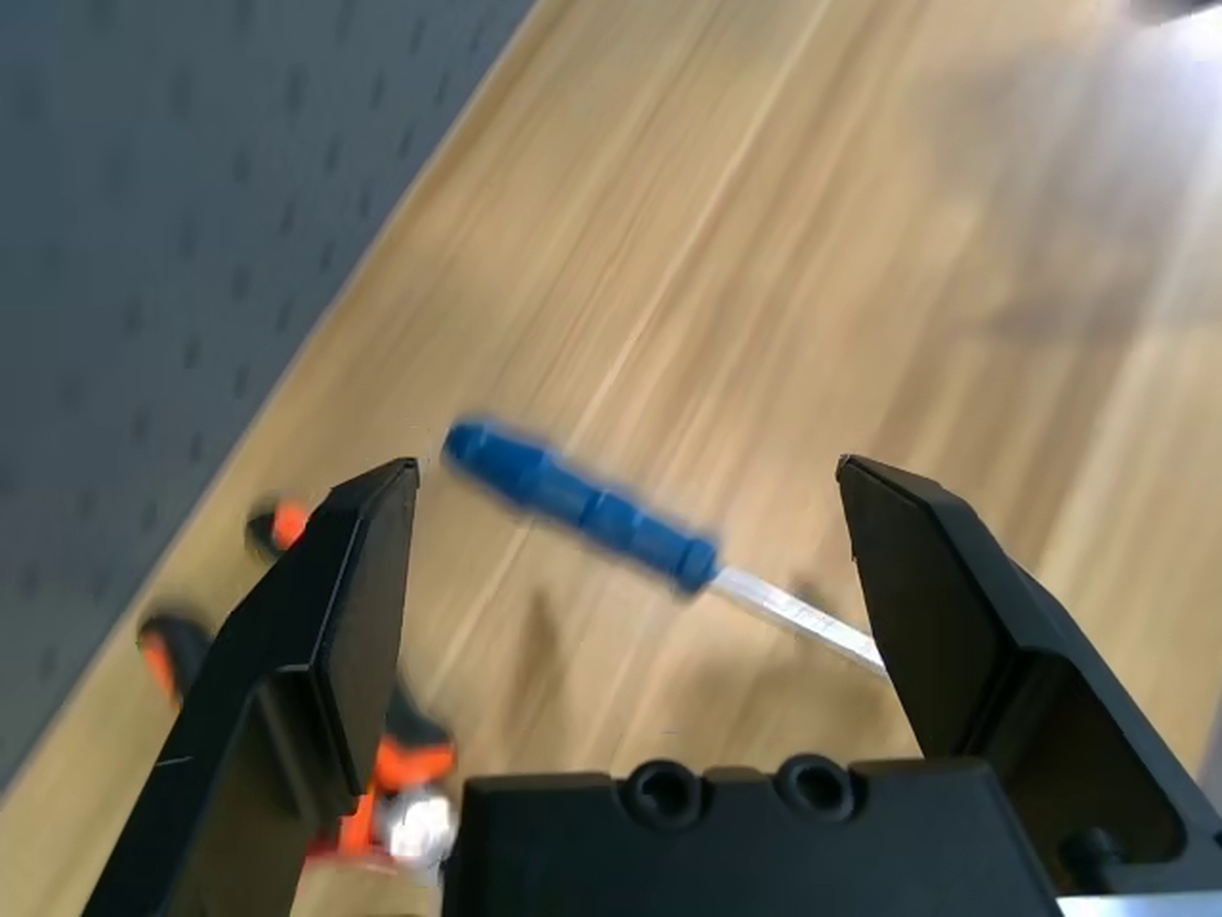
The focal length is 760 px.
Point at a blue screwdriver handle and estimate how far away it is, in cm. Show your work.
Location: (510, 463)
Opposite edges: (450, 429), (712, 578)
Apparent size = √((712 − 450)² + (578 − 429)²) = 301 px
Actual size ≈ 9.4 cm
Distance = focal length × actual size ÷ apparent size = 760 × 9.4 ÷ 301 = 23.7 cm
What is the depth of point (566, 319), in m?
0.251
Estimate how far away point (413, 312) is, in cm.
25.7
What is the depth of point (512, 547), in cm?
23.3
